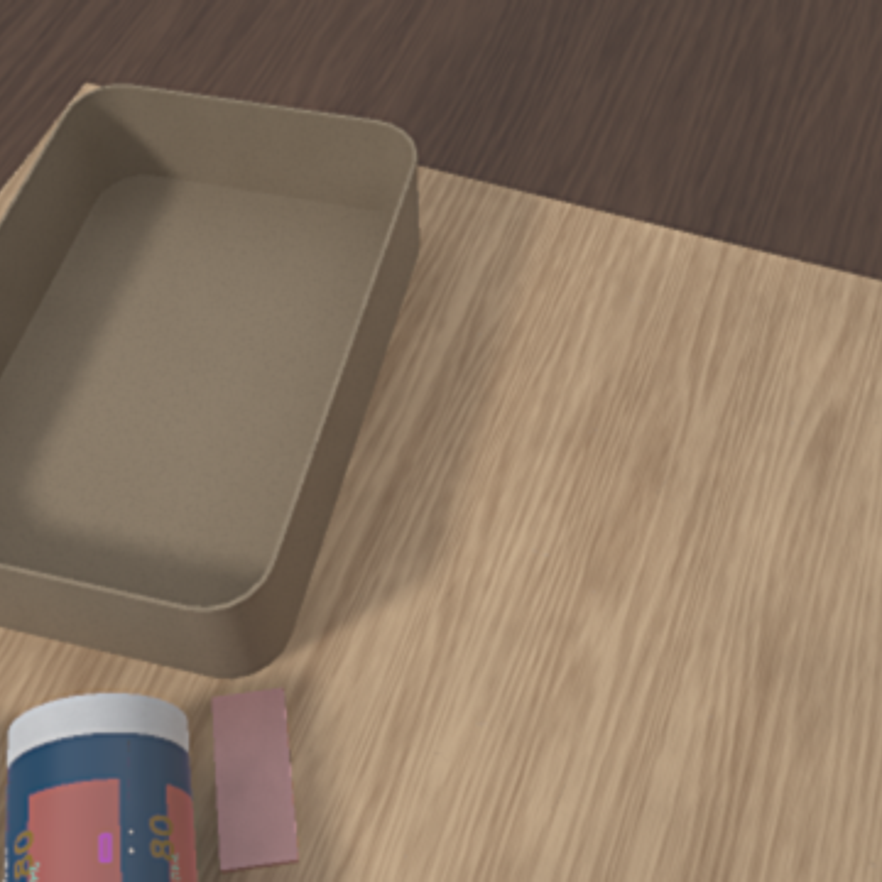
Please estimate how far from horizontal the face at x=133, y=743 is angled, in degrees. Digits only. 34
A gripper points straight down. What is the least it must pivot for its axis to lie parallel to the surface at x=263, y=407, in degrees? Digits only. 90
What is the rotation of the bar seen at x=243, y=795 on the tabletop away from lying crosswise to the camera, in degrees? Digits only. 81
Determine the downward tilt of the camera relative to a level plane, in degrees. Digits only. 56
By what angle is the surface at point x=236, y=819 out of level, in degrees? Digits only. 0
